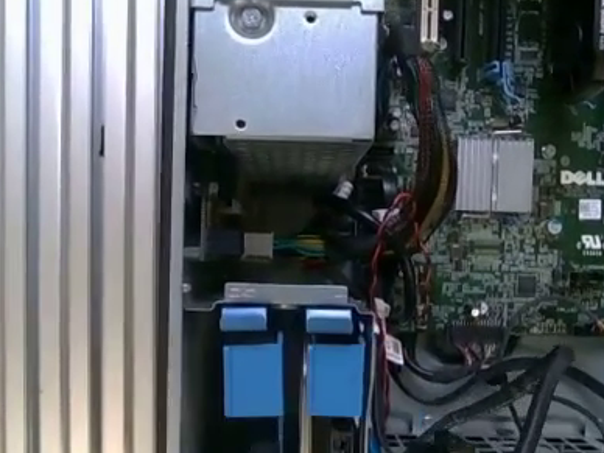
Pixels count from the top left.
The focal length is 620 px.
Where along the depth axis is the spot at pixel column 243, row 407, counting from the camera in centimeters?

21.6

Estimate the distance that separates the spot at pixel column 41, row 294 and the spot at pixel column 67, row 232. (in centimeters)

4.1

Tell me the distance from the viewpoint to the spot at pixel column 477, row 204. (in centimeters)

35.4

Say the depth of the spot at pixel column 41, row 294. (in centimeters)

36.9

Report the depth value at the spot at pixel column 351, row 108. (in centimeters)

21.5

what depth is the spot at pixel column 67, row 232 at
(in centimeters)

37.2

The spot at pixel column 338, row 28 is it farther from camera than the spot at pixel column 106, row 243?

no

